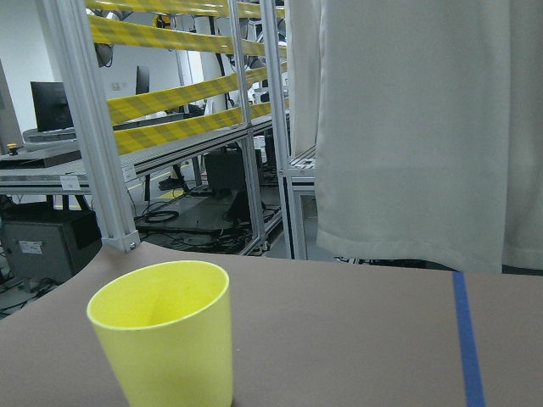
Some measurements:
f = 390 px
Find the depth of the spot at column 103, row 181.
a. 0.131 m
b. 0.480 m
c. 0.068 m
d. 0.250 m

b. 0.480 m

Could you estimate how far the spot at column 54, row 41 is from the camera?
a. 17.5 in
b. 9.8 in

a. 17.5 in

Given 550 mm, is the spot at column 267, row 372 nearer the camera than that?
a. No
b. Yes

b. Yes

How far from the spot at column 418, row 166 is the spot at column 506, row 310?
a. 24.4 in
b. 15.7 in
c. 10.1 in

a. 24.4 in

